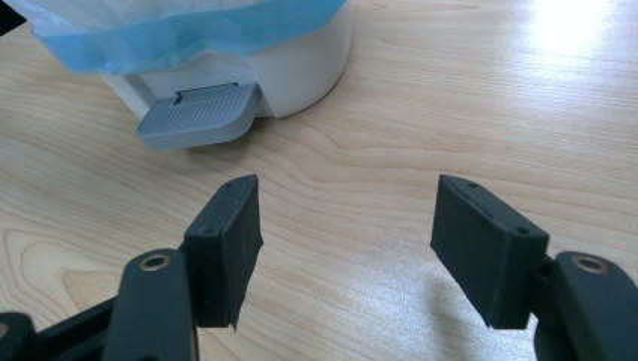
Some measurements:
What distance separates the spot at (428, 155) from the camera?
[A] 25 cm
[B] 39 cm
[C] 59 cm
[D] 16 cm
[D] 16 cm
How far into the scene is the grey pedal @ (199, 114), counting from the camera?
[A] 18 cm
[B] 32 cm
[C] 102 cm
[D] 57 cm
[A] 18 cm
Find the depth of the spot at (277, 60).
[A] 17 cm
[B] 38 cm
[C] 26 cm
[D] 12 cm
[A] 17 cm
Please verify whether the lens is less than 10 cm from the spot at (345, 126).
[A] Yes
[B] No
[B] No
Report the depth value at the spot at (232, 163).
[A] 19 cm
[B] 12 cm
[A] 19 cm
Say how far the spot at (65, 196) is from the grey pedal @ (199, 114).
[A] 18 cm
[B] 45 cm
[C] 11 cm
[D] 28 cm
[C] 11 cm
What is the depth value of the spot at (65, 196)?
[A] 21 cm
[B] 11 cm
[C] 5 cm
[A] 21 cm
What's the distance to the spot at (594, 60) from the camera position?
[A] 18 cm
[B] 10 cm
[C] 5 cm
[A] 18 cm
